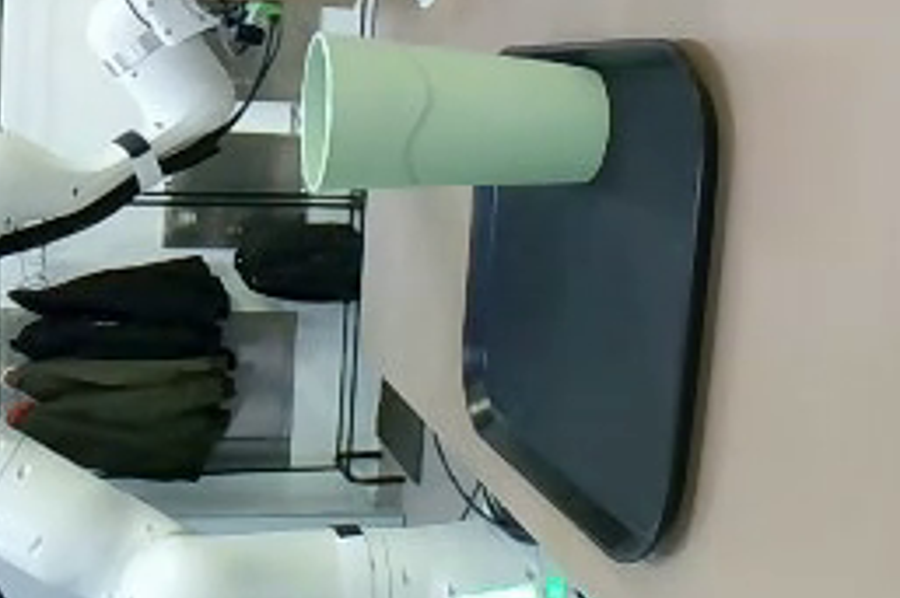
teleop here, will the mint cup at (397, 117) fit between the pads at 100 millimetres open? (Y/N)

Y

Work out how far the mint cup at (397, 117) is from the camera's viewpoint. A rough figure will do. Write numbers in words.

six hundred thirty-four millimetres

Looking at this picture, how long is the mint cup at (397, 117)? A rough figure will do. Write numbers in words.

one hundred sixty-nine millimetres

